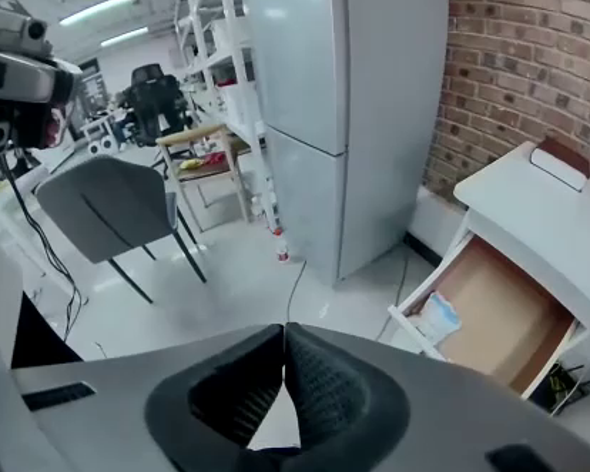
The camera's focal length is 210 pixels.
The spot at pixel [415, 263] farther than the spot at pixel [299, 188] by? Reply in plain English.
Subtracting the depth of the spot at pixel [299, 188] from that of the spot at pixel [415, 263] gives 0.30 m.
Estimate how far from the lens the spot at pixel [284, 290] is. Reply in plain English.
The spot at pixel [284, 290] has a depth from the camera of 1.19 m.
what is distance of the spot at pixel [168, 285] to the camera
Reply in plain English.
The spot at pixel [168, 285] has a depth from the camera of 1.23 m.
